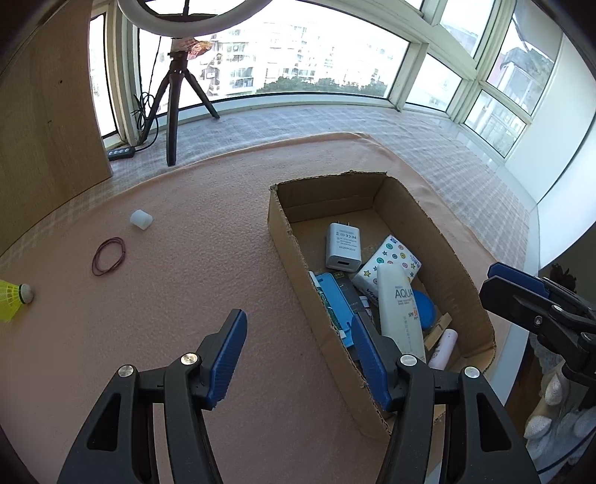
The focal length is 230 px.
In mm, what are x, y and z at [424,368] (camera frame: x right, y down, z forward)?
(47, 42, 69)

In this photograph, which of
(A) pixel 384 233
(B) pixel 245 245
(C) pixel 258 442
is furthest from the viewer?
(A) pixel 384 233

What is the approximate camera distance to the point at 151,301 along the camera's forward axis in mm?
195

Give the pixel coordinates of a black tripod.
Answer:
(175, 97)

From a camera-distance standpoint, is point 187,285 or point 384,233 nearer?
point 187,285

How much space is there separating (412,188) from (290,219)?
0.27 m

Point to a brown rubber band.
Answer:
(108, 255)

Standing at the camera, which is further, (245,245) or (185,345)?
(245,245)

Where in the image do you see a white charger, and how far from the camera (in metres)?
[343,250], 0.231 metres

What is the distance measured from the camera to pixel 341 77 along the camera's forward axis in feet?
1.84

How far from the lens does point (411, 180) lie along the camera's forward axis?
0.40m

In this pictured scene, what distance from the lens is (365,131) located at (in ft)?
1.66

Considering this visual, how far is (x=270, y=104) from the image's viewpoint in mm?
484

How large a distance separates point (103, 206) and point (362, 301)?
375 mm

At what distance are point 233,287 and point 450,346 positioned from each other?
242 millimetres

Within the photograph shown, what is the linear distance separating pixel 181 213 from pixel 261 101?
0.40 m

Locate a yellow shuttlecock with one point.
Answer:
[11, 298]

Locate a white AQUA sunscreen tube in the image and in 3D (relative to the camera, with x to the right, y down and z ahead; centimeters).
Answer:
(400, 309), at (8.9, 4.9, 18.4)

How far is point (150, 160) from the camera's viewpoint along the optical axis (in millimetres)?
315

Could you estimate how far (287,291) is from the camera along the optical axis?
9.12 inches

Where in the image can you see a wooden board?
(41, 123)

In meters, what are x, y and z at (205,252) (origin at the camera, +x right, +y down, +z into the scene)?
(-0.103, -0.002, 0.239)

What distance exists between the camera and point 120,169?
0.29m
